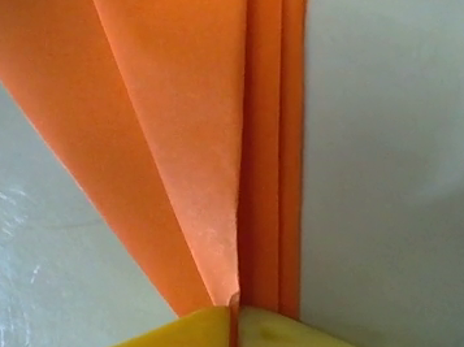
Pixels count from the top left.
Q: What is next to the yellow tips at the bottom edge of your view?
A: The narrow lower end of a folded orange sheet is right by the yellow tips.
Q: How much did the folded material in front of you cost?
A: Can't tell from the photo.
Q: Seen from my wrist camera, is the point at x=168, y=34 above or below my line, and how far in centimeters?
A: 5.2cm up
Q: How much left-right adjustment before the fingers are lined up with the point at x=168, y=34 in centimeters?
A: 1.1cm left
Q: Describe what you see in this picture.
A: A folded orange sheet, perhaps paper, with several overlapping layers narrows toward two yellow tips at the bottom edge, against a smooth grey surface.
